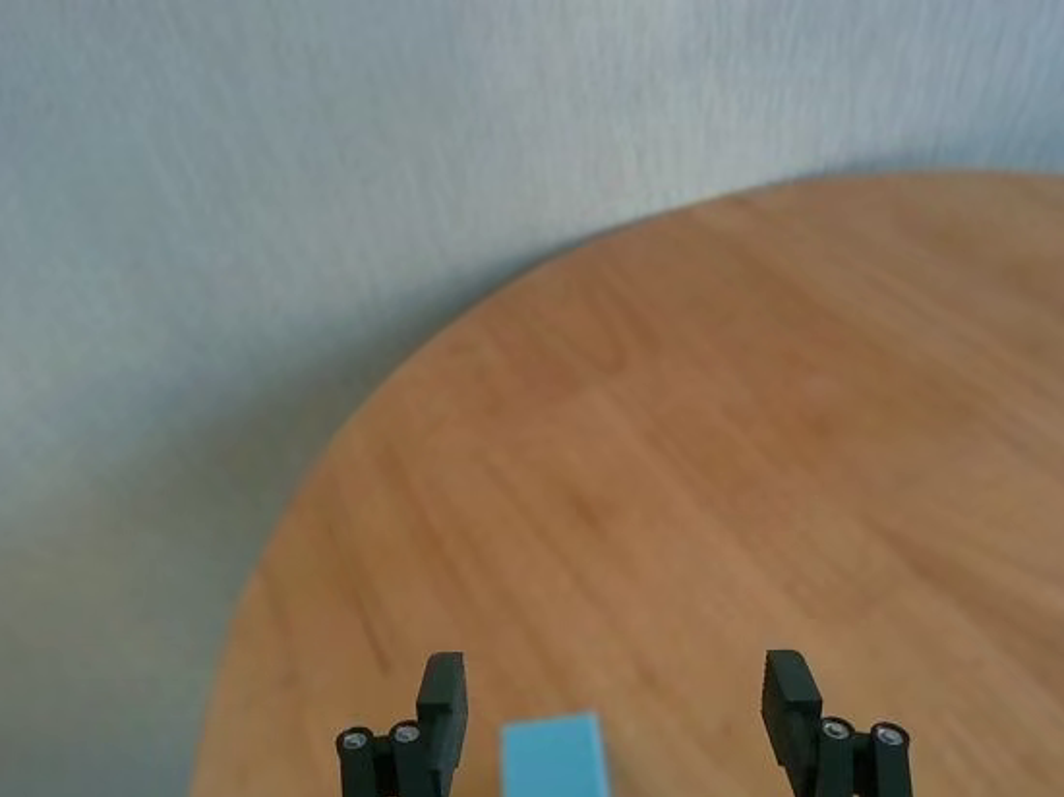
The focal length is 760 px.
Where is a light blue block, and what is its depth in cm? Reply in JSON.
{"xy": [552, 763], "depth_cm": 22.9}
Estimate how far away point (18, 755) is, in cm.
73.7
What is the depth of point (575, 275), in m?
0.443
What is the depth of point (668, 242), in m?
0.450
